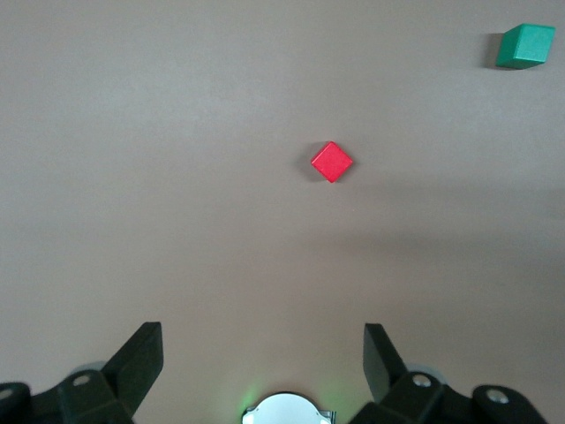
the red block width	5.3 centimetres
